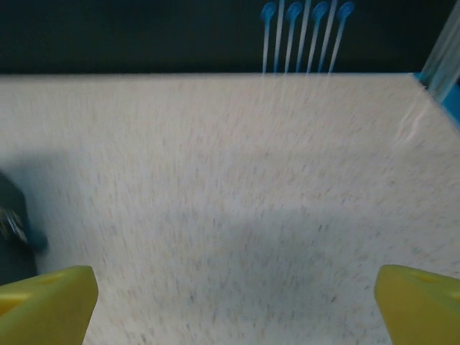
The left/right displacement of the small metallic glint at (11, 228) relative to the tool tip is 191 mm left.
The axial distance from the jaws to the small metallic glint at (11, 228) is 125 mm.
